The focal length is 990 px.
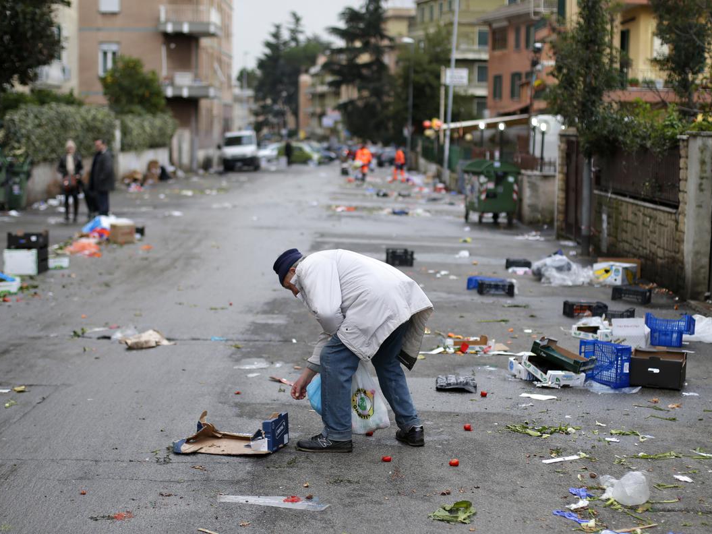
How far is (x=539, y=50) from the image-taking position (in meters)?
30.6

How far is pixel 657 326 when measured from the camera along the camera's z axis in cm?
1043

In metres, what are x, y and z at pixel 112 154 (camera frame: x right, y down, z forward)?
(-9.69, -4.47, 39.47)

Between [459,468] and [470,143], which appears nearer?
[459,468]

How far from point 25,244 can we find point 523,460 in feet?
34.8

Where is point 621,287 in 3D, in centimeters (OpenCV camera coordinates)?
(368, 29, 1369)

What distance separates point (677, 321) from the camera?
1042 cm

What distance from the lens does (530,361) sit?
882cm

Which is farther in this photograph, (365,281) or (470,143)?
(470,143)

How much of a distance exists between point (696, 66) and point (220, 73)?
1994 inches

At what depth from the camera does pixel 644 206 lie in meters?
16.2

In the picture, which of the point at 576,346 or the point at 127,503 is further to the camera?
the point at 576,346

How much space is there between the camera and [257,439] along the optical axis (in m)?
6.52

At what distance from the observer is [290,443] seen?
681 centimetres

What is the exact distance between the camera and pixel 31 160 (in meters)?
28.7

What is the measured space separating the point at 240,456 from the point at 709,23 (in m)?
20.2

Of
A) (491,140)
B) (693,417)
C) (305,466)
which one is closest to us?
(305,466)

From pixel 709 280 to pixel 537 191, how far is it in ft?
43.1

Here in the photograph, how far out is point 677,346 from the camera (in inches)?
409

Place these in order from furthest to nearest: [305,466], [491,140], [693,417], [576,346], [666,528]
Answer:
[491,140] > [576,346] > [693,417] > [305,466] > [666,528]

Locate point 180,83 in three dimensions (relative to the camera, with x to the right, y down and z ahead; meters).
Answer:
(-10.42, -10.90, 58.75)

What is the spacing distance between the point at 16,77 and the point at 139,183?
7372 mm

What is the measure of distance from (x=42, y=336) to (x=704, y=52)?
19245mm
